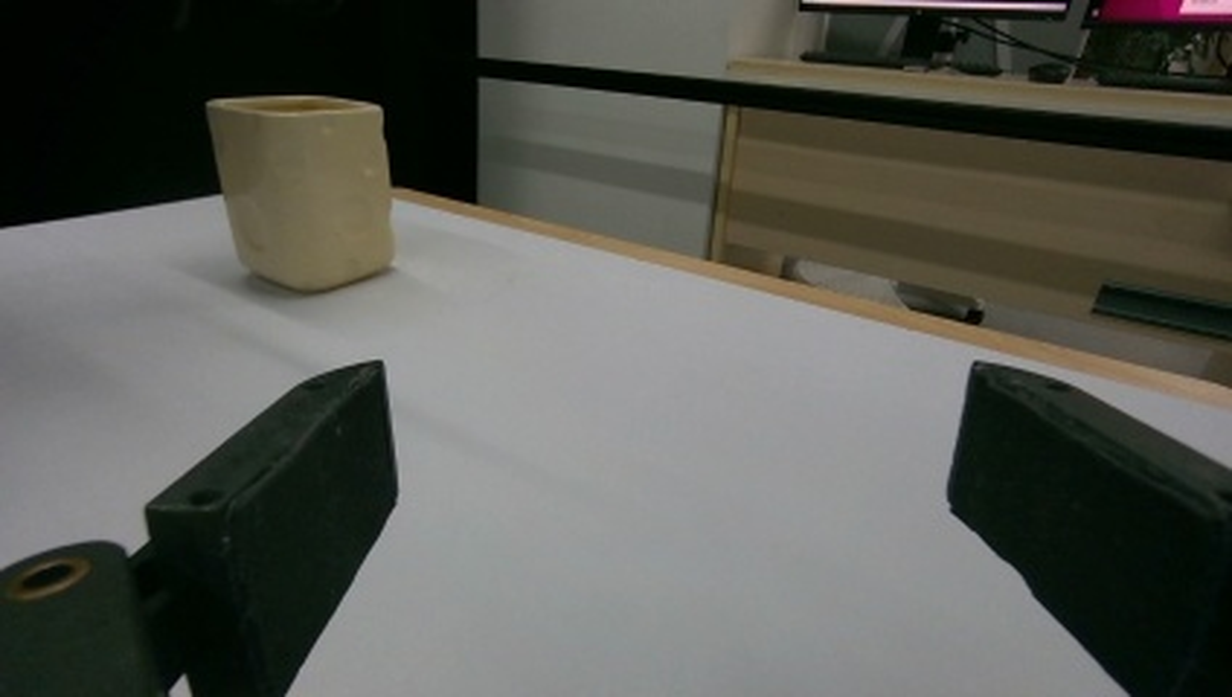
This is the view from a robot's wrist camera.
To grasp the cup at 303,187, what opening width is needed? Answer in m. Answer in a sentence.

The breadth of the cup at 303,187 is about 0.098 meters.

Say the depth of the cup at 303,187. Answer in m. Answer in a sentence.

The distance between the camera and the cup at 303,187 comes out to 0.368 meters.

